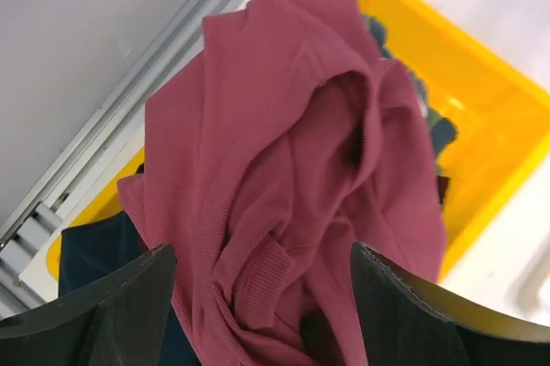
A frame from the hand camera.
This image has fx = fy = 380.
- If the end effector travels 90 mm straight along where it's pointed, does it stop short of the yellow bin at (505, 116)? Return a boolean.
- true
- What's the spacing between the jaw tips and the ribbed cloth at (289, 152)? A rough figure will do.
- 63 mm from the fingertips.
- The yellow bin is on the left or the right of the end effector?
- Pretty sure it's right.
